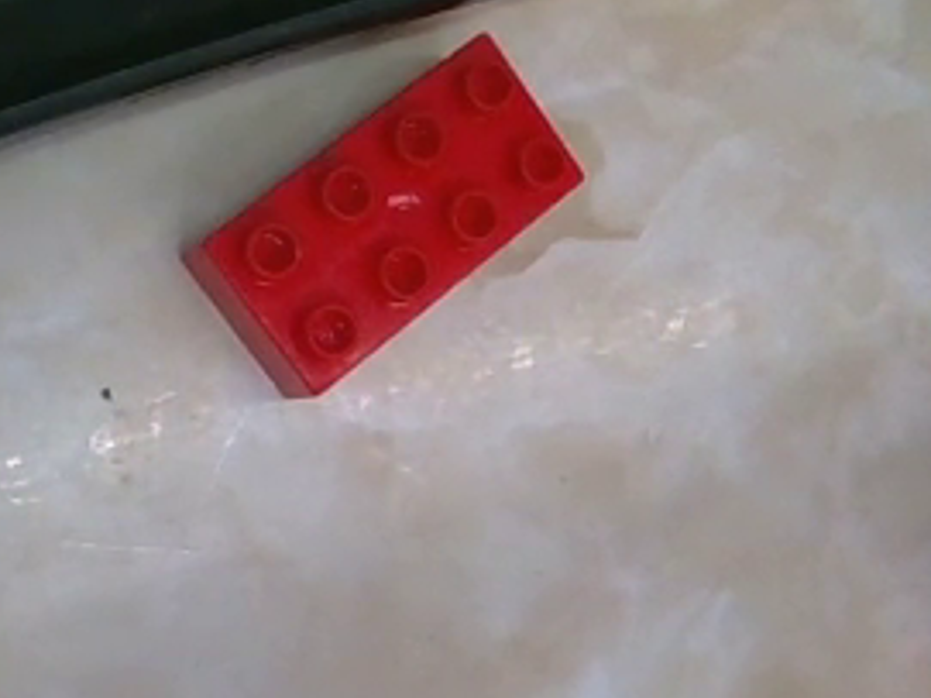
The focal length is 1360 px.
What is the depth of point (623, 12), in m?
0.264
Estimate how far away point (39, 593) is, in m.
0.228
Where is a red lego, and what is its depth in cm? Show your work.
Pixel: (410, 201)
Edge pixels: (241, 333), (538, 110)
Size in the image = sqrt((538 - 241)**2 + (333 - 110)**2) = 371 px
Real size ~ 6.5 cm
Depth = focal length * real size / size in the image = 1360 * 6.5 / 371 = 23.8 cm
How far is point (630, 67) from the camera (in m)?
0.264
